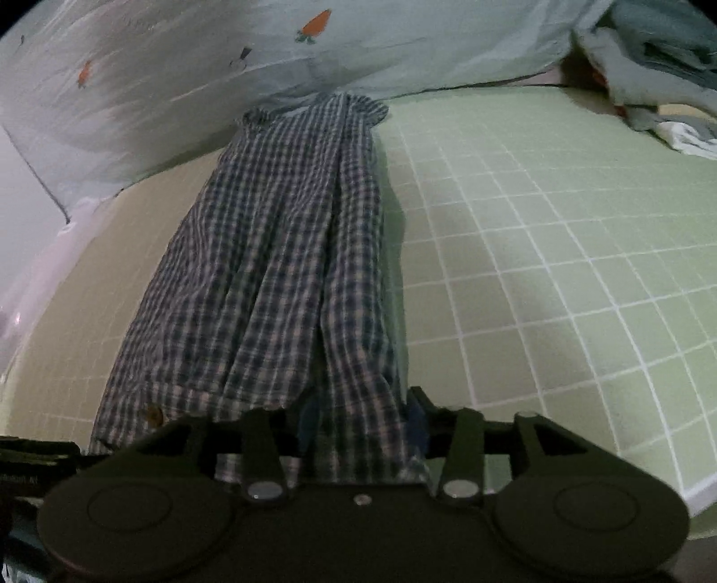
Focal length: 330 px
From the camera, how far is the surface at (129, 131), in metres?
Looks like 0.45 metres.
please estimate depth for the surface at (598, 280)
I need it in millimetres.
I'd estimate 204 millimetres.
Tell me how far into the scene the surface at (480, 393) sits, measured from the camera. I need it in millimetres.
It's roughly 178 millimetres from the lens.
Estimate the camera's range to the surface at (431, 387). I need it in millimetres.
It's 187 millimetres away.
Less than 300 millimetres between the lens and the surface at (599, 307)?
Yep
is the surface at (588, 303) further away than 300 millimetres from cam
Nope
